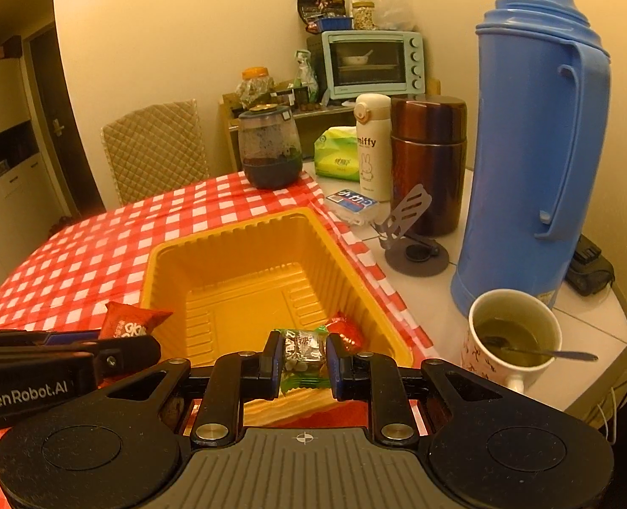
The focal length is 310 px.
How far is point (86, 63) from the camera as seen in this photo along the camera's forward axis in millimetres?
999

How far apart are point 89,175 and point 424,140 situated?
3.34 metres

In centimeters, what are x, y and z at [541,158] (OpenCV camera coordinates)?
(17.1, -7.3, 18.5)

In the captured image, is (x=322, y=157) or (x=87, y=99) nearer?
(x=322, y=157)

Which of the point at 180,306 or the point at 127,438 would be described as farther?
the point at 180,306

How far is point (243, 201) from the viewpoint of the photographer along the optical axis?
0.61 meters

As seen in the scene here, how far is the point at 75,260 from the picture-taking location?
510 mm

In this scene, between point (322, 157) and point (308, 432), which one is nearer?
point (308, 432)

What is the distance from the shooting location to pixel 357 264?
0.40 meters

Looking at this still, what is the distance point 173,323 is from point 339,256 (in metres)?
0.19

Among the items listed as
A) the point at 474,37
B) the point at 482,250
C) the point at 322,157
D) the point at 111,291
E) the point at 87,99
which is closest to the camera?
the point at 482,250

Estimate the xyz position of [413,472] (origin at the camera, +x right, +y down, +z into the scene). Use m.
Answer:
(0.018, 0.038, 0.044)

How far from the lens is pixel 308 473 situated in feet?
0.15

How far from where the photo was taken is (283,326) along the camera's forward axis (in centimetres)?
33.7

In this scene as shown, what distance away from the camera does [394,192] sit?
1.546 feet

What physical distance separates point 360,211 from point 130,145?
1.10 meters

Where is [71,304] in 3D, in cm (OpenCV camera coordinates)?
(-39.0, 7.8, 39.6)

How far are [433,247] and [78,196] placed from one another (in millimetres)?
3541

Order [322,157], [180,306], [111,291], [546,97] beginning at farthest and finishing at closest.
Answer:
[322,157], [111,291], [180,306], [546,97]

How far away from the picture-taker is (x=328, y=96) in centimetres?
117.1

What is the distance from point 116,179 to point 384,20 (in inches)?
52.20

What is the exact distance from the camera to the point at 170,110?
1098 millimetres

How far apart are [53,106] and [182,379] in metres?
3.60
